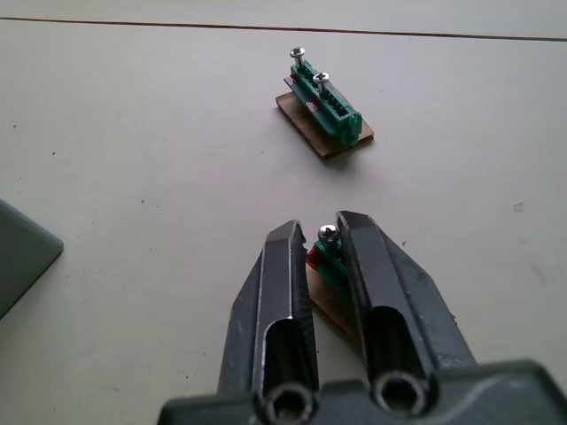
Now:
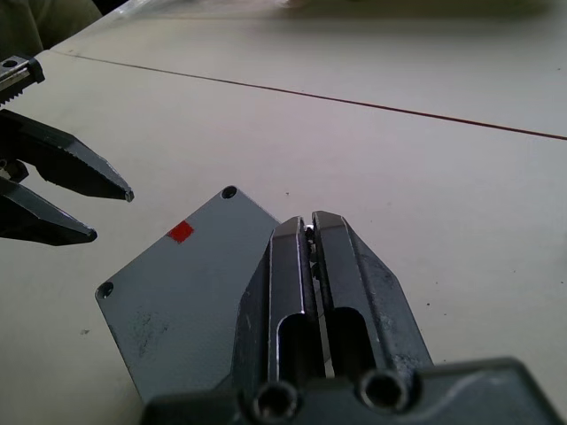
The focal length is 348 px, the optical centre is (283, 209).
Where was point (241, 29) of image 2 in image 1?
out of view
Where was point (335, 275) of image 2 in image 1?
on the gripper
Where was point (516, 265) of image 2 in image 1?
[233, 105]
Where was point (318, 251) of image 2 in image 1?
on the gripper
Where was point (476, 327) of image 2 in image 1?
[183, 168]
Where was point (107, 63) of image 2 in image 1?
out of view
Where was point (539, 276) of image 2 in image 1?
[253, 111]
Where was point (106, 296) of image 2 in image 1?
out of view
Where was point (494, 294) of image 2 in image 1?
[208, 135]
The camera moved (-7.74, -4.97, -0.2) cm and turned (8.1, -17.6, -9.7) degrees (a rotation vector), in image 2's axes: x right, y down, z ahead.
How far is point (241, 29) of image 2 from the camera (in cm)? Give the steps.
Same point in image 1: out of view, so can't triangulate
Depth ≈ 42.3 cm
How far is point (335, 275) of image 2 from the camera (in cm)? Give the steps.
Same point in image 1: it moves with the camera, so can't triangulate
Depth ≈ 6.9 cm
